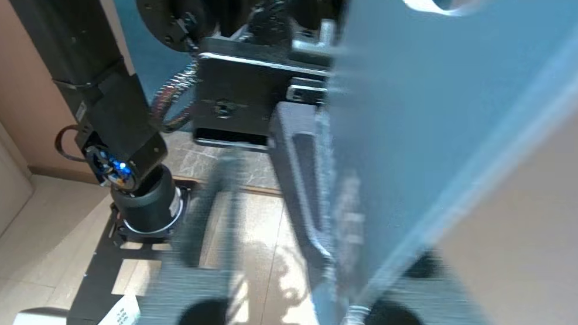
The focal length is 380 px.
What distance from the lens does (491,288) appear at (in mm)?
453

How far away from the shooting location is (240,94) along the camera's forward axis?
17.3 centimetres

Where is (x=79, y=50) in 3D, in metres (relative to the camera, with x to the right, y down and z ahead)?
(-0.178, -0.095, 0.312)

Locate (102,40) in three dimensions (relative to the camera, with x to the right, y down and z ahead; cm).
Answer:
(-16.4, -10.7, 32.3)

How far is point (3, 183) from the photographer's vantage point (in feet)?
3.520

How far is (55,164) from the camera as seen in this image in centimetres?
116.3

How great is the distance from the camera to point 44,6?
0.929ft

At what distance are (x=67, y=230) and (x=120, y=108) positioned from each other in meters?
0.928

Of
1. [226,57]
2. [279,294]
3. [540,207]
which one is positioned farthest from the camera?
[279,294]

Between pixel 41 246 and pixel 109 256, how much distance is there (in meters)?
0.776

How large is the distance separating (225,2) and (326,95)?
0.461 ft

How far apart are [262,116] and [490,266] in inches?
15.68

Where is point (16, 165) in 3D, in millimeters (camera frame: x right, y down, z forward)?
(-849, 8, 1111)

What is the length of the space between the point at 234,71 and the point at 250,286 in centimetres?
90.6

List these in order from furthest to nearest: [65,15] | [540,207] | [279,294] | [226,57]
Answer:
[279,294]
[540,207]
[65,15]
[226,57]

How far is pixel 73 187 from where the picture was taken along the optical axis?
120.9 cm

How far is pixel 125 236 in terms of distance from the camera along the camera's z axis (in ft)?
1.610

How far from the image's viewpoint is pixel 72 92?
33.7 centimetres

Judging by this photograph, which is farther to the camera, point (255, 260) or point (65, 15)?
point (255, 260)

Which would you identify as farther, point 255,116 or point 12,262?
point 12,262

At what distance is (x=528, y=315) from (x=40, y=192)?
4.383 feet

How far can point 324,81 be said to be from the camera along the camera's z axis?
169 mm
